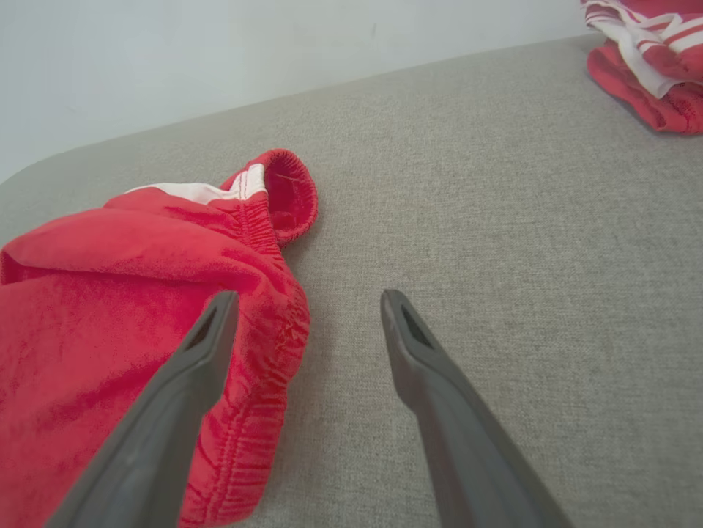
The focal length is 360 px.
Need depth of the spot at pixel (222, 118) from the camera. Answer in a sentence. In this image, the depth of the spot at pixel (222, 118) is roughly 35.1 centimetres.
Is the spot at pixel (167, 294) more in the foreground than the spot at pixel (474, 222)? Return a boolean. True
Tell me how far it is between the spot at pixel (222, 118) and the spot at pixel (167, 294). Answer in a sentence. distance from the spot at pixel (222, 118) to the spot at pixel (167, 294) is roughly 26.7 centimetres
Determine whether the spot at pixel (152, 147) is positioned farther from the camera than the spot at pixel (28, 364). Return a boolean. True
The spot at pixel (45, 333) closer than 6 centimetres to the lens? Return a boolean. False
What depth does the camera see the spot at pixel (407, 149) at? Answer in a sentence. The camera sees the spot at pixel (407, 149) at a depth of 22.9 centimetres.
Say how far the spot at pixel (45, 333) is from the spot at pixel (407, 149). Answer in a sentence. The distance of the spot at pixel (45, 333) from the spot at pixel (407, 149) is about 21.3 centimetres.
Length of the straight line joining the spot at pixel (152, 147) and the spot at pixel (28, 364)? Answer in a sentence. Going straight from the spot at pixel (152, 147) to the spot at pixel (28, 364) covers 26.1 centimetres.
